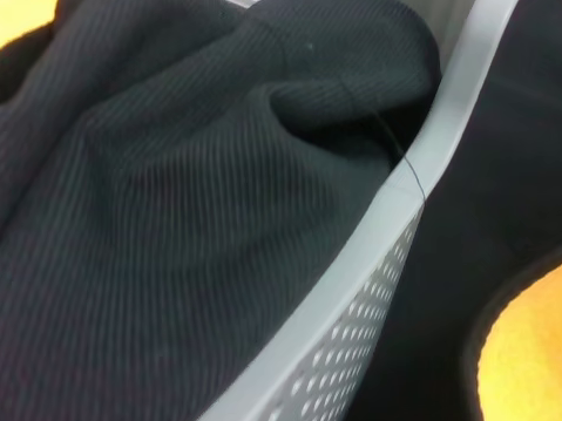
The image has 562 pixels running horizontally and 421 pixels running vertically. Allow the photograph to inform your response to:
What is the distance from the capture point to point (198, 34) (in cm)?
15.5

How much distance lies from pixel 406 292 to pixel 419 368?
0.152 ft

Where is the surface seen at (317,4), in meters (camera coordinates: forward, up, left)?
(0.182, 0.053, -0.009)

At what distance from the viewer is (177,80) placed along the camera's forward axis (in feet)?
0.474

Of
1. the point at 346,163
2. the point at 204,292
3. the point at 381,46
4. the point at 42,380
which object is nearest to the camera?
the point at 42,380

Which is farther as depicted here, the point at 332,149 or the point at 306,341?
the point at 332,149

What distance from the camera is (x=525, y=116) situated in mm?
512

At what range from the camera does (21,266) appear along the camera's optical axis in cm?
10.5

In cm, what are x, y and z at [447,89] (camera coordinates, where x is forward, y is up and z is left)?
(17.5, 3.0, -4.1)

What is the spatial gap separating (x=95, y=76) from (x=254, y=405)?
0.063m

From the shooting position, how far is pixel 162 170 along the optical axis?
133 mm

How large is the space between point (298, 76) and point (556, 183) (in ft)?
1.139

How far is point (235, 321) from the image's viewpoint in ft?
0.380

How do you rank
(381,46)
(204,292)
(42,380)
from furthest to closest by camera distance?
(381,46) → (204,292) → (42,380)

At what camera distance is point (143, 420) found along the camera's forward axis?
4.01 inches

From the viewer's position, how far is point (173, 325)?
11.3cm

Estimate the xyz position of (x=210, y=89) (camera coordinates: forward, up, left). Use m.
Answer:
(0.146, 0.025, 0.014)

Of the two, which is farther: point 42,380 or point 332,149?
point 332,149

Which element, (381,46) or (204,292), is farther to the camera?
(381,46)

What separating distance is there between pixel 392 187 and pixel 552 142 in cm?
37.4

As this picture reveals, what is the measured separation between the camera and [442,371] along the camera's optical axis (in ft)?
1.119

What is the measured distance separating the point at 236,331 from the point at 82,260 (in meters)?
0.026

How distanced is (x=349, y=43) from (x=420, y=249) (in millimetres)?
239
